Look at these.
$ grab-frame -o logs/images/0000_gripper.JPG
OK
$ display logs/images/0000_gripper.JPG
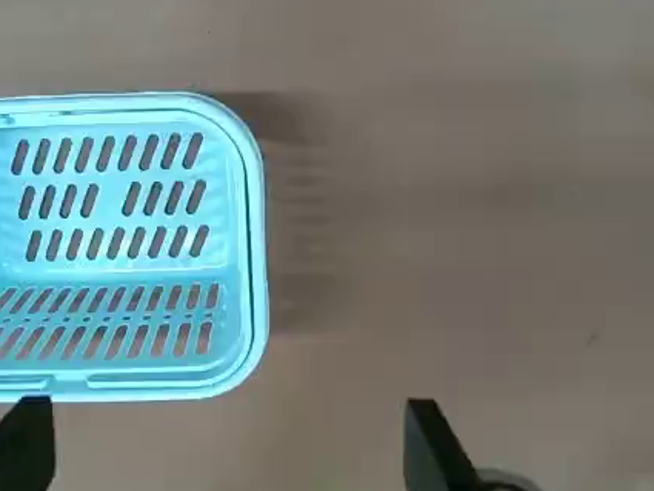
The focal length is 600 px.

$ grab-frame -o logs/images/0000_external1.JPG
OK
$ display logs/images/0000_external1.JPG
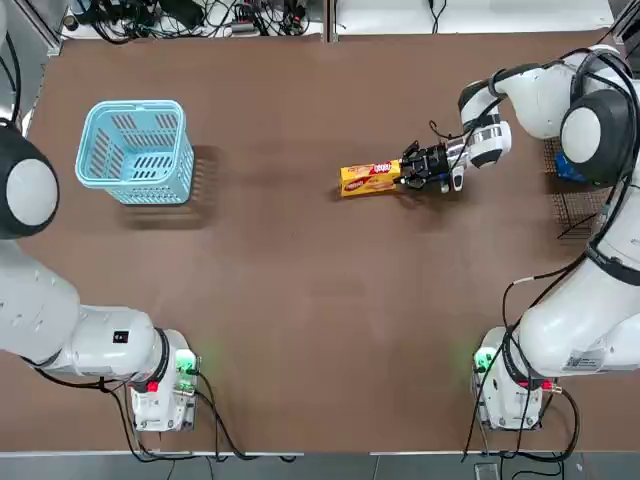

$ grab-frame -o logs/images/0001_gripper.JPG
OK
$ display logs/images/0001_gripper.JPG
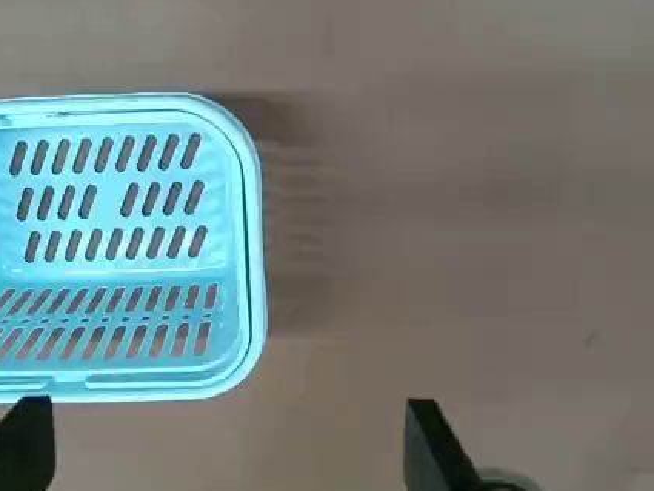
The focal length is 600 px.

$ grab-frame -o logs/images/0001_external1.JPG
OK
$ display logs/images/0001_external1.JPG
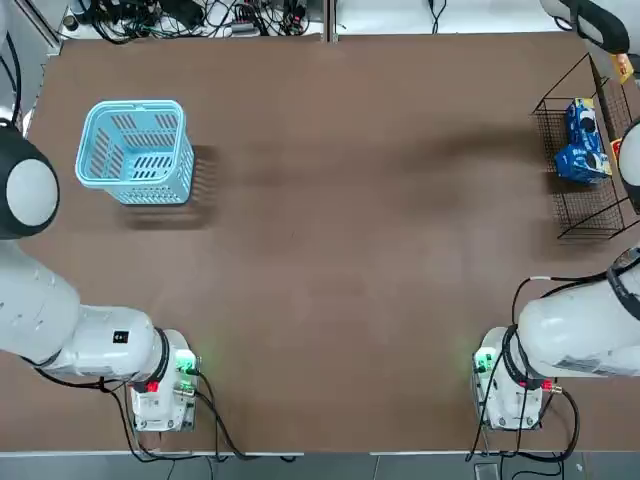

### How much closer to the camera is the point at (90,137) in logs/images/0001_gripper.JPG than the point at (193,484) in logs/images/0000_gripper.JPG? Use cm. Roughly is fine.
14 centimeters

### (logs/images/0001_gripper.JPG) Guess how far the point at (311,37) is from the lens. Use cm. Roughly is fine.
55 centimeters

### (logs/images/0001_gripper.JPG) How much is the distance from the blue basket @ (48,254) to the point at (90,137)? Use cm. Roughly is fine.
14 centimeters

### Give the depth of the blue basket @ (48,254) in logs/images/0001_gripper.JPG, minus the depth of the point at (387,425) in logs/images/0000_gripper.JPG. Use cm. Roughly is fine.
-10 centimeters

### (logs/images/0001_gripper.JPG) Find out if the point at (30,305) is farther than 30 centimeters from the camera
Yes

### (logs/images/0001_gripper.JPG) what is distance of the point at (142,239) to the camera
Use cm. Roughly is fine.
60 centimeters

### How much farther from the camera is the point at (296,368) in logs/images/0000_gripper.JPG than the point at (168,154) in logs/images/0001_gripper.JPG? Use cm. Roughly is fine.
9 centimeters

